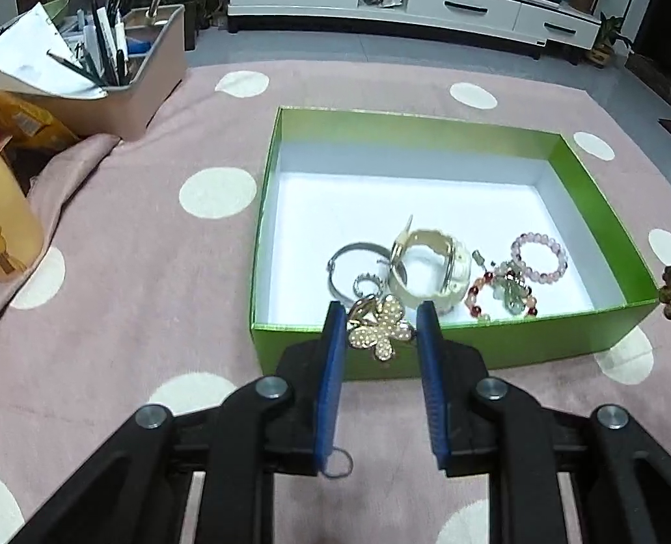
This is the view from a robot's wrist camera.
> In this picture, how far from the camera is point (x=62, y=374) in inches? Leave out the unit.
9.0
> which one is more distant point (x=591, y=223) or point (x=294, y=28)
point (x=294, y=28)
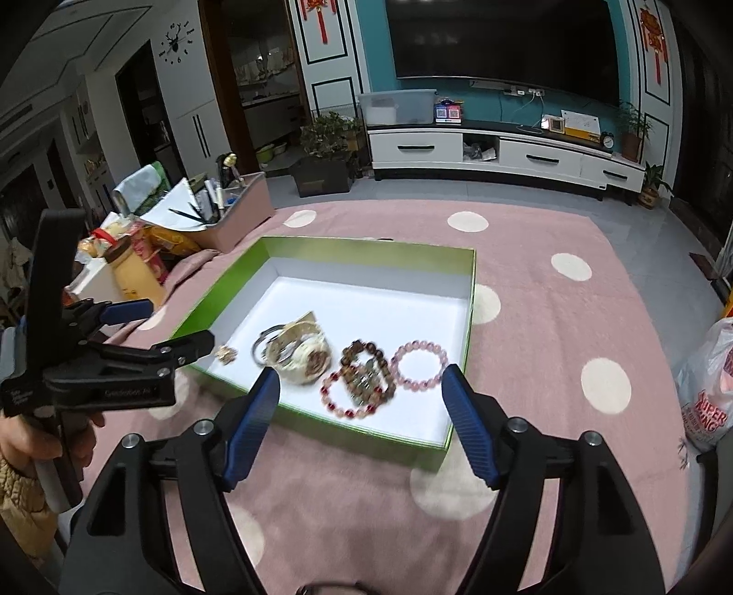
> In this picture, how far from the camera is point (x=348, y=480) in inches? Leave out the unit.
7.6
> which one is more distant point (x=392, y=56) or point (x=300, y=487)
point (x=392, y=56)
